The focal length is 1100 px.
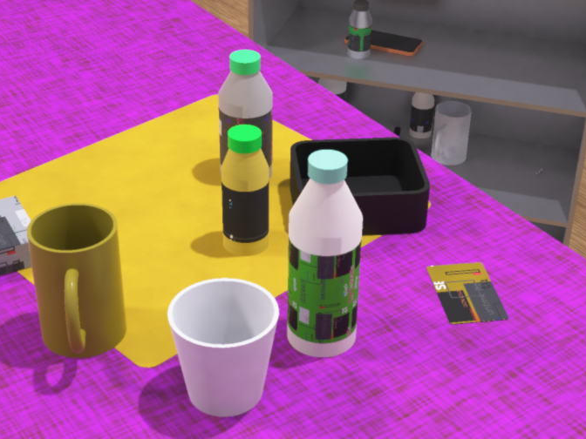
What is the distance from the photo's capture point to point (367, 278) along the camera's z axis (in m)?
1.01

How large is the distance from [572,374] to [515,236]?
20.1cm

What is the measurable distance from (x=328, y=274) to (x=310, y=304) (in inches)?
1.34

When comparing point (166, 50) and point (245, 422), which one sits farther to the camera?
point (166, 50)

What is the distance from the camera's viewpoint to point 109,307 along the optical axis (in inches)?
35.47

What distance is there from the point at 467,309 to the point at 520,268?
0.09 m

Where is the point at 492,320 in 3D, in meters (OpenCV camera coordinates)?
(0.174, 0.089, 0.961)

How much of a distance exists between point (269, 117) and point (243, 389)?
1.162ft

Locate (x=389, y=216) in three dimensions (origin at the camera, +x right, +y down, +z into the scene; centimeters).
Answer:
(9.2, -0.3, 105.8)

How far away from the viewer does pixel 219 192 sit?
1.13m

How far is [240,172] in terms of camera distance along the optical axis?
989 mm

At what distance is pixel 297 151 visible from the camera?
1.12m

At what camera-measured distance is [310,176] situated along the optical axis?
84.6 cm

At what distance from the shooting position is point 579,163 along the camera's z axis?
82.06 inches

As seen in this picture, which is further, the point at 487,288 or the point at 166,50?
the point at 166,50

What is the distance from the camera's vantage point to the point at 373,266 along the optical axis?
40.43 inches

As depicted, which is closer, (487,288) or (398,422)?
(398,422)
